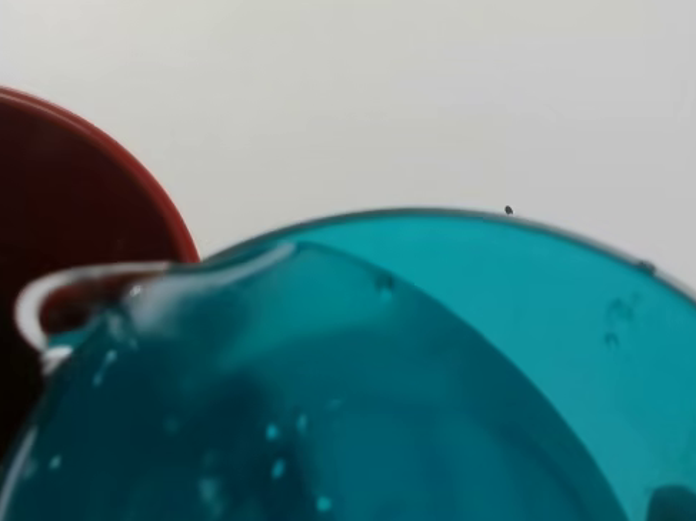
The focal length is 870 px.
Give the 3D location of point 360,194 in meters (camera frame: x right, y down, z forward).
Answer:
(0.005, -0.023, 0.308)

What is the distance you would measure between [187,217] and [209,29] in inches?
2.66

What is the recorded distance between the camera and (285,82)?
30.5 centimetres

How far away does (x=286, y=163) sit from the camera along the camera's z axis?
0.30 meters

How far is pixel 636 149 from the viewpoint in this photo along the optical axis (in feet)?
1.28

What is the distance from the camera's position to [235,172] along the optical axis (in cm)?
28.5

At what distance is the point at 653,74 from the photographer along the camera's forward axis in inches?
16.13

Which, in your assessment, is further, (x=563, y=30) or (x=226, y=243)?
(x=563, y=30)

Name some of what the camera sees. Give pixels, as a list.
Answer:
- red cup (20,230)

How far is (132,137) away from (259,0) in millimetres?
73

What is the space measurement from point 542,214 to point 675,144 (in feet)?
0.32

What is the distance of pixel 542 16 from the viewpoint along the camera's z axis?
381 mm

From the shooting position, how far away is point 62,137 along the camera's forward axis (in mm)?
184

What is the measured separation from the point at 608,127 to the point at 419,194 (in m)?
0.11

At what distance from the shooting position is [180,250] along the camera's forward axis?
0.18 metres

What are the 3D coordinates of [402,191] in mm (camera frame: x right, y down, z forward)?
(20, -25, 317)

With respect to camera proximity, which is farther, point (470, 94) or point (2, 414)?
point (470, 94)
